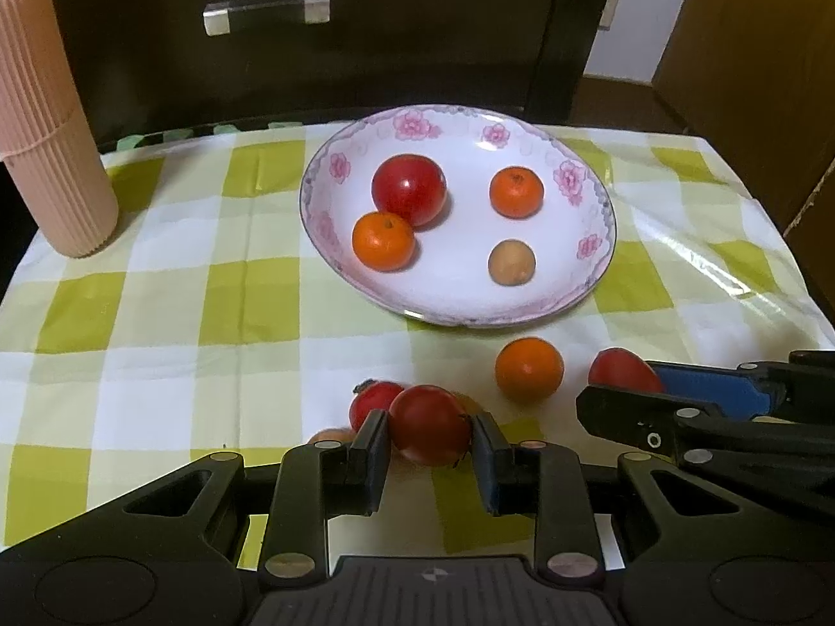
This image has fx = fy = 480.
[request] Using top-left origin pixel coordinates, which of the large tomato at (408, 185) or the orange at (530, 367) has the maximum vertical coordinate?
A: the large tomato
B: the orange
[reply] B
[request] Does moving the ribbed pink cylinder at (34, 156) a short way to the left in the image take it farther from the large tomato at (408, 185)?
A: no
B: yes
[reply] B
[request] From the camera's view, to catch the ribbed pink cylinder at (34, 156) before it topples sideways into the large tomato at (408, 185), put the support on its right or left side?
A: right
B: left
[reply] A
